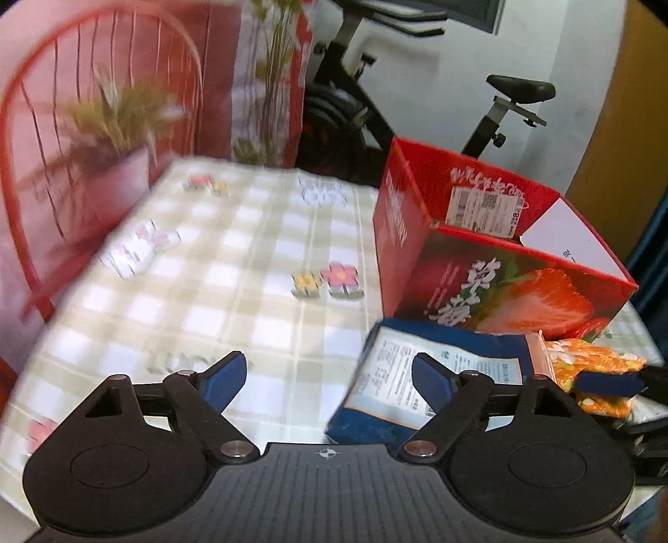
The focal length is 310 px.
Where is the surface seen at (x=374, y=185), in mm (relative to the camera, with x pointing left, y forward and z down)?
(-178, 1181, -383)

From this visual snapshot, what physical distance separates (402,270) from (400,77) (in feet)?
3.923

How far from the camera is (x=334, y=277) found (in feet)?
1.155

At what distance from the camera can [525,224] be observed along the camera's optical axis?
44.3 cm

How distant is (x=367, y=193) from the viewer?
1.723ft

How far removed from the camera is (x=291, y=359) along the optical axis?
0.269 metres

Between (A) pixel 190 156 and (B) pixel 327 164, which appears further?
(B) pixel 327 164

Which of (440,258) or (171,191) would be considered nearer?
(440,258)

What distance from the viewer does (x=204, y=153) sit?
59.4 centimetres

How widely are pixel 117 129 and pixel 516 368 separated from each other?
56.8 centimetres

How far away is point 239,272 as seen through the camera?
1.094 ft

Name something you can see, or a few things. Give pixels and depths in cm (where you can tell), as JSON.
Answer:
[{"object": "white label", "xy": [391, 376], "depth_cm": 22.0}, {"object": "checked tablecloth", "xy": [234, 267], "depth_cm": 33.6}, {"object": "red strawberry box", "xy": [497, 259], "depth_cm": 23.1}, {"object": "exercise bike", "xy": [501, 96]}, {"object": "plant", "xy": [105, 117], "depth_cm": 30.9}]

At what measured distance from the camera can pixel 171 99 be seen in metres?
0.422

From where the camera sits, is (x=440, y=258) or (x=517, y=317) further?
(x=517, y=317)

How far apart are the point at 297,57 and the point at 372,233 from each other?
2.327ft

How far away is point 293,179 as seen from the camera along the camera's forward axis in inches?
20.28

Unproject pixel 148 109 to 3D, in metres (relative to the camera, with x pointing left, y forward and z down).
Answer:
(0.291, 0.385, -0.279)

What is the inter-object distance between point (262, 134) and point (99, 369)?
29.63 inches
